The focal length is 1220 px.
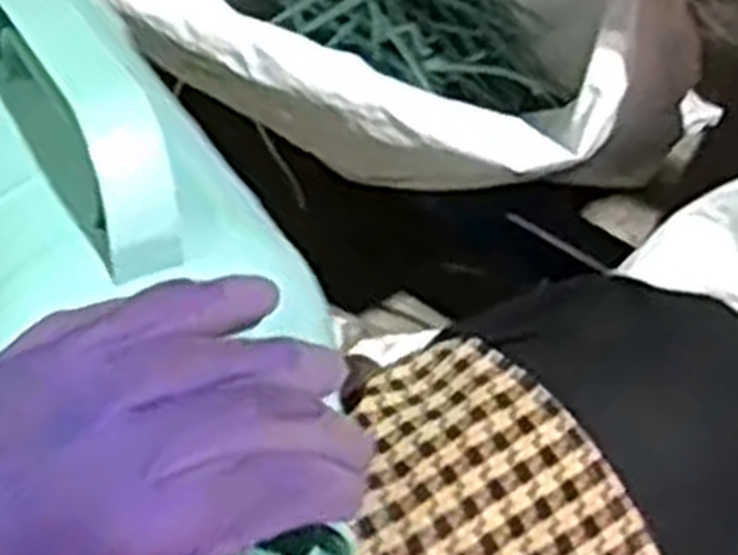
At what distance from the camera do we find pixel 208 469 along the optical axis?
0.359 m

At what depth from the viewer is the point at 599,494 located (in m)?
0.465

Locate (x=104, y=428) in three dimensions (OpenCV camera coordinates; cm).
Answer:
(-7.6, 4.3, 35.3)

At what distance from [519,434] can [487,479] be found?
0.072ft

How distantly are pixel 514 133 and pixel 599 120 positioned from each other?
0.178 feet

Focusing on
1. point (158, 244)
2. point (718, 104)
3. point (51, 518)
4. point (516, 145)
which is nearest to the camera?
point (51, 518)

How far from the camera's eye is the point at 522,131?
0.762m

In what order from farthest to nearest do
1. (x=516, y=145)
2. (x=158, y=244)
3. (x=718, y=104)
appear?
(x=718, y=104) → (x=516, y=145) → (x=158, y=244)

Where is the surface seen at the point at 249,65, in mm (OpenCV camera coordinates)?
(-79, -139, 794)

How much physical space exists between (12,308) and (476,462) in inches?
6.98

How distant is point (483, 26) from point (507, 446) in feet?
1.883

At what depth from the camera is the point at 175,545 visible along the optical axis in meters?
0.353

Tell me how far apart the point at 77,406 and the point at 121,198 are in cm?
7.0

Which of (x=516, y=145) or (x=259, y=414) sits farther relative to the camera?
(x=516, y=145)

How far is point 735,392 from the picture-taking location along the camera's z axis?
518 millimetres

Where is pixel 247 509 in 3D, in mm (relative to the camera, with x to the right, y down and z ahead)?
(-35, 66, 361)

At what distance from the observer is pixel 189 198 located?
0.442 m

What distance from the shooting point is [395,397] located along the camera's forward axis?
50.0 centimetres

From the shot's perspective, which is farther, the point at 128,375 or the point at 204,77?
the point at 204,77

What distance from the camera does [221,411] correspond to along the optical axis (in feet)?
1.205

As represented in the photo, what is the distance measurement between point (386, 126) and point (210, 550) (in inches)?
18.02

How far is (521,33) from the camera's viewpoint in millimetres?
986

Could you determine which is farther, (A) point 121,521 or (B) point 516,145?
(B) point 516,145
